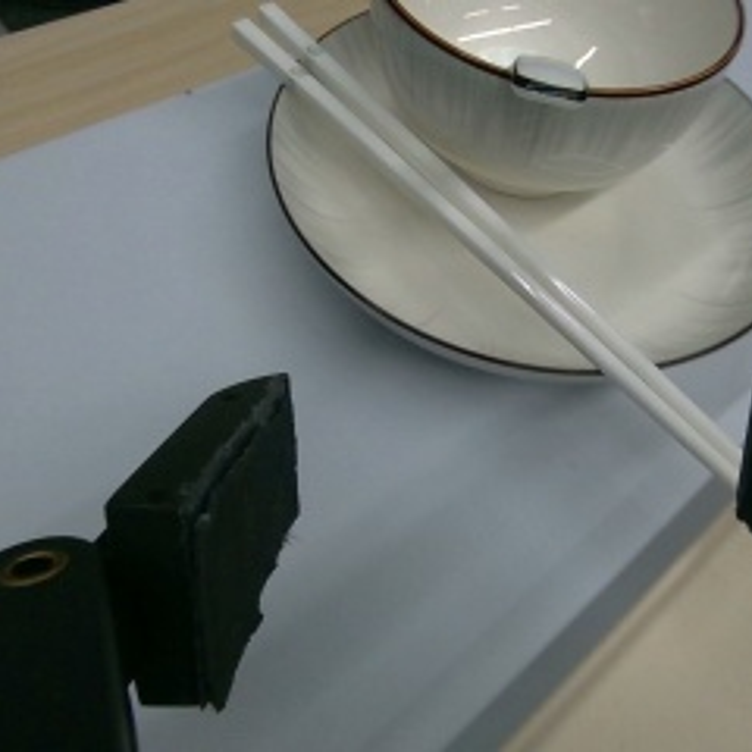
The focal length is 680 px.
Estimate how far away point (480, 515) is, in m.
0.19
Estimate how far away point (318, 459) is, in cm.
19.2
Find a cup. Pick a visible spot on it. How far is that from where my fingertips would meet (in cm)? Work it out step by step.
Where the fingertips would meet: pixel (522, 415), depth ~ 11.2 cm
Cup: pixel (584, 114), depth ~ 18.0 cm
Ahead = object depth - fingertip depth = 18.0 - 11.2 = 6.8 cm
Right of the fingertips ~ 2.3 cm
Down from the fingertips ~ -7.6 cm
Straight-line distance = sqrt(ahead**2 + right**2 + down**2) = sqrt(6.8**2 + 2.3**2 + (-7.6)**2) = 10.5 cm
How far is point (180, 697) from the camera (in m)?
0.07
